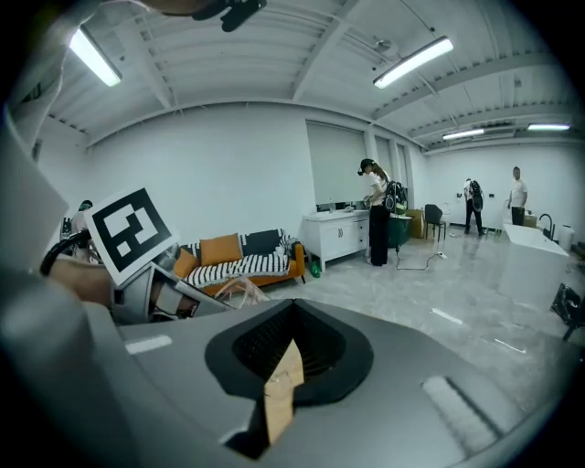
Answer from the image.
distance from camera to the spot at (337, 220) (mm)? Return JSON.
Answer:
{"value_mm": 1892}
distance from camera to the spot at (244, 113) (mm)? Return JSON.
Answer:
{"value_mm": 1693}
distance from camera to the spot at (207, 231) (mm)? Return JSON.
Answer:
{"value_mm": 1779}
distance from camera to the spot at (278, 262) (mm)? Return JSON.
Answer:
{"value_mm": 1514}
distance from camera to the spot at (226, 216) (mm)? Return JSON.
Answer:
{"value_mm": 1845}
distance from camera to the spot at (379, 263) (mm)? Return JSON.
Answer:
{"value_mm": 1801}
